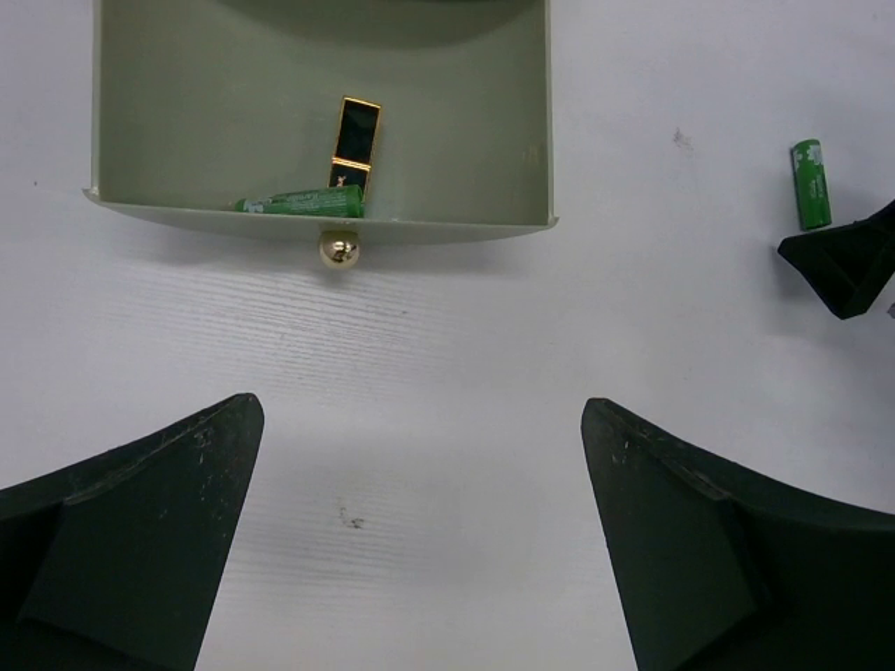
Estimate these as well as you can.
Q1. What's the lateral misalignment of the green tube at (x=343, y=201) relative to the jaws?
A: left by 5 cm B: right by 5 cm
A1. A: left by 5 cm

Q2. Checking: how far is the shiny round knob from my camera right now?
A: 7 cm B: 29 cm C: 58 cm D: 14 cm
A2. B: 29 cm

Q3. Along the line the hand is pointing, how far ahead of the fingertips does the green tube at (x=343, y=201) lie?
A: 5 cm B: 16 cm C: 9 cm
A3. B: 16 cm

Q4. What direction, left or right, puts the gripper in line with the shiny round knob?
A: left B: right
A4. A: left

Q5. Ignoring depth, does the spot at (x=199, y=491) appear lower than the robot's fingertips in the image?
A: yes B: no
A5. A: yes

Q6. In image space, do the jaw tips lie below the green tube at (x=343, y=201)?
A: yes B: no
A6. A: yes

